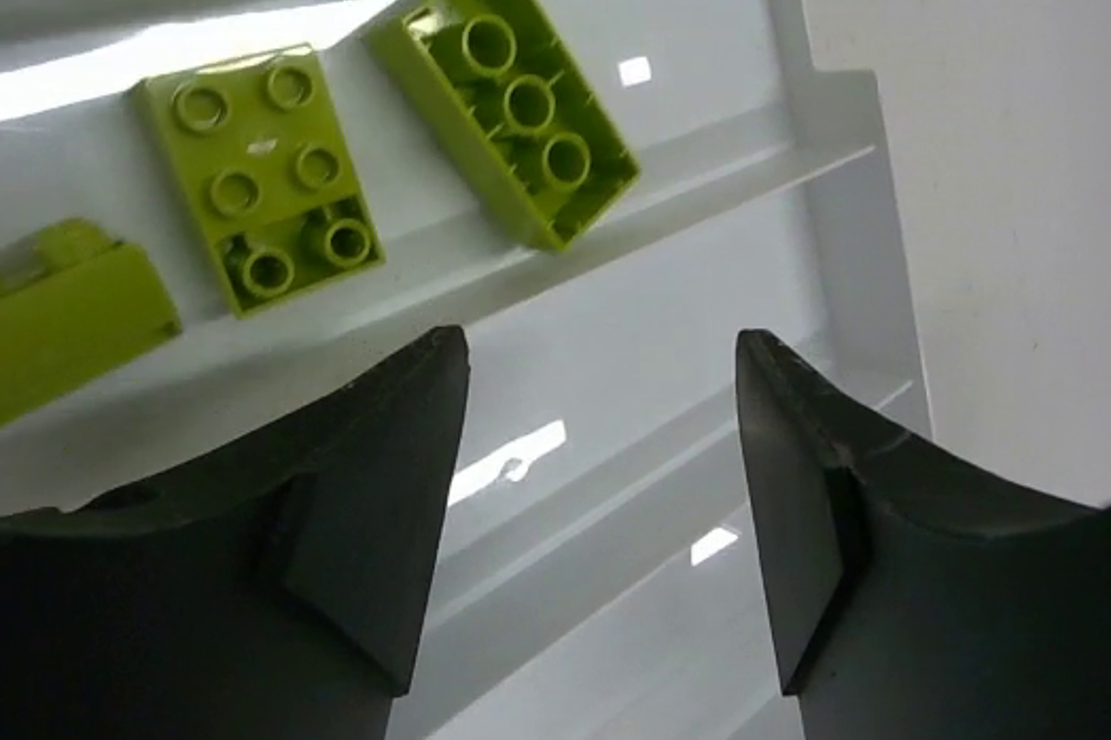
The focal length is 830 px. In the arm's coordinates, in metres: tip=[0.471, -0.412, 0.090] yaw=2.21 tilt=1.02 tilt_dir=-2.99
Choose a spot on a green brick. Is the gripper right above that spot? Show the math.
Green brick: at (478, 58)
Going straight down, the gripper lands at: (456, 315)
Gap right in the picture ≈ -0.002 m
Gap up in the picture ≈ 0.060 m
Picture right, in the arm's axes = (cos(yaw), sin(yaw)) = (cos(2.21), sin(2.21)) = (-0.597, 0.803)
Picture up, in the arm's axes = (-sin(yaw), cos(yaw)) = (-0.803, -0.597)
Move = gap right × picture right + gap up × picture up = -0.002 × (-0.597, 0.803) + 0.060 × (-0.803, -0.597) = (-0.047, -0.037) m
Goal = tip + move = (0.471, -0.412) + (-0.047, -0.037) = (0.424, -0.449) m
Length of the move = √((-0.047)² + (-0.037)²) = 0.060 m
Lined up (within 0.02 m)? 0.060 ≥ 0.02, so no
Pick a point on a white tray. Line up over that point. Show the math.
White tray: at (601, 446)
Going straight down, the gripper lands at: (456, 315)
Gap right in the picture ≈ 0.045 m
Gap up in the picture ≈ -0.041 m
Picture right, in the arm's axes = (cos(yaw), sin(yaw)) = (cos(2.21), sin(2.21)) = (-0.597, 0.803)
Picture up, in the arm's axes = (-sin(yaw), cos(yaw)) = (-0.803, -0.597)
Move = gap right × picture right + gap up × picture up = 0.045 × (-0.597, 0.803) + (-0.041) × (-0.803, -0.597) = (0.006, 0.061) m
Goal = tip + move = (0.471, -0.412) + (0.006, 0.061) = (0.477, -0.351) m
Length of the move = √(0.006² + 0.061²) = 0.061 m
Already lined up (within 0.02 m)? 0.061 ≥ 0.02, so no
